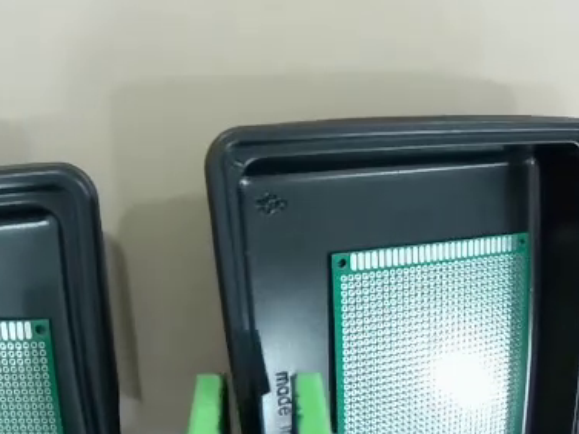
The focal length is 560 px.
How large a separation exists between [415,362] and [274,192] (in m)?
0.076

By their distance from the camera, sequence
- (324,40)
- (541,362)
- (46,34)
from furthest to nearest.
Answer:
1. (541,362)
2. (324,40)
3. (46,34)

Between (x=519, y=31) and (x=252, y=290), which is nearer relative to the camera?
(x=252, y=290)

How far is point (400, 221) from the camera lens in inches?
6.80

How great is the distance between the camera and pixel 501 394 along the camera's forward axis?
191mm

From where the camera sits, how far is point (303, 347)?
0.550ft

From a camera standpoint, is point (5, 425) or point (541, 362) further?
point (541, 362)

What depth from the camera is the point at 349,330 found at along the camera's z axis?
172mm

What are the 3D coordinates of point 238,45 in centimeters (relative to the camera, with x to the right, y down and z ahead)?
(-1.5, -5.2, 16.3)

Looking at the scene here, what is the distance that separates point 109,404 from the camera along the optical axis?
13.6 cm

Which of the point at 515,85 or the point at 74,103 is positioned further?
the point at 515,85

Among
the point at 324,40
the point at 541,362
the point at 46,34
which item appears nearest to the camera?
the point at 46,34

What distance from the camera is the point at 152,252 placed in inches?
6.35

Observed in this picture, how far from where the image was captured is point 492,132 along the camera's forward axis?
0.492 ft

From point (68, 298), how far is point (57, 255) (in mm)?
13

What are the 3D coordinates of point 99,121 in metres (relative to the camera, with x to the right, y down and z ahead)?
(-0.055, -0.028, 0.153)

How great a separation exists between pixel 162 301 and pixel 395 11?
4.78 inches

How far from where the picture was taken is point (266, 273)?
0.162 meters

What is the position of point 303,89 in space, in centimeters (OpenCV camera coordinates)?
(0.4, -4.0, 17.0)

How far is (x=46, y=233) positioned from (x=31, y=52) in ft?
0.177

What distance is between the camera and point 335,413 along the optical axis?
0.575 ft

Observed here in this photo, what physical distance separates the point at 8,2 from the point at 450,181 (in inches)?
5.89
